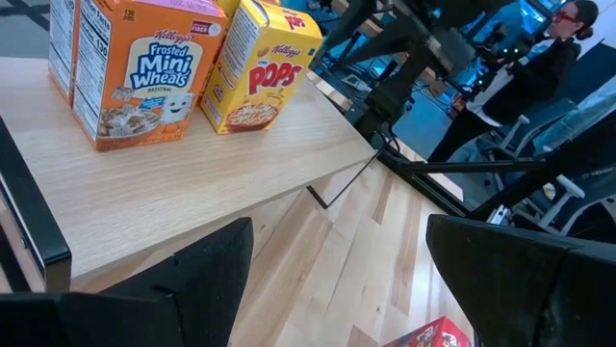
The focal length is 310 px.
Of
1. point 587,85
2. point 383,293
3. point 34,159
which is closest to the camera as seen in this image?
point 34,159

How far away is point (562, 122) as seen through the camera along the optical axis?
115.63 inches

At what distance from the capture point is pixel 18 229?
16.1 cm

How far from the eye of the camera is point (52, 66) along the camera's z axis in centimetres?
24.4

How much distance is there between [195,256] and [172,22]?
171 millimetres

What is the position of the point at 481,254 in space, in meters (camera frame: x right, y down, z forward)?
(0.043, 0.019, 0.077)

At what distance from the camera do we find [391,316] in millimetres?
481

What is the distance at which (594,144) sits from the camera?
1.863ft

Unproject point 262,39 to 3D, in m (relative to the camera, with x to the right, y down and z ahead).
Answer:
(-0.039, -0.110, 0.248)

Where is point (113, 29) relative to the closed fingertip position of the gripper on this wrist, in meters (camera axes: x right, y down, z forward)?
(-0.120, -0.101, 0.062)

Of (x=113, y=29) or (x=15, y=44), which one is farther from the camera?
(x=15, y=44)

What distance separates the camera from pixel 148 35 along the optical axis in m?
0.186

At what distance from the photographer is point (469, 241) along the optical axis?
0.269 feet

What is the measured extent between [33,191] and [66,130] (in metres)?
0.088

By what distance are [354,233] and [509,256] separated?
502 millimetres

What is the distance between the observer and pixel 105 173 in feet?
0.743

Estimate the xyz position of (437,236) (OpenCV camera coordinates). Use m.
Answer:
(0.040, 0.019, 0.099)

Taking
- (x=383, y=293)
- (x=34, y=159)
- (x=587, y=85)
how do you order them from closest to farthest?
1. (x=34, y=159)
2. (x=383, y=293)
3. (x=587, y=85)

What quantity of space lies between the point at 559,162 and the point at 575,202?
2217 mm

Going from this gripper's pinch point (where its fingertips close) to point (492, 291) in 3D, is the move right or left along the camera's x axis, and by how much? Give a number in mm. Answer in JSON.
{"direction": "right", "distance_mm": 33}

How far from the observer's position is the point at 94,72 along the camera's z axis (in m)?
0.197

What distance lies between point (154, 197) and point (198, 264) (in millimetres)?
189

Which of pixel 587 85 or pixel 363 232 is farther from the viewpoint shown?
pixel 587 85

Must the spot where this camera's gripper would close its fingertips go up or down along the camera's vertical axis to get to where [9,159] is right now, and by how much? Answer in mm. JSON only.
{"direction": "up", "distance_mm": 28}

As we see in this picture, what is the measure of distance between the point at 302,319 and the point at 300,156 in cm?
21.1

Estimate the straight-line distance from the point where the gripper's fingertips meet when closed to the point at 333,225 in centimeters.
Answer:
44.2

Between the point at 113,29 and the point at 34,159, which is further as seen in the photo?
the point at 34,159
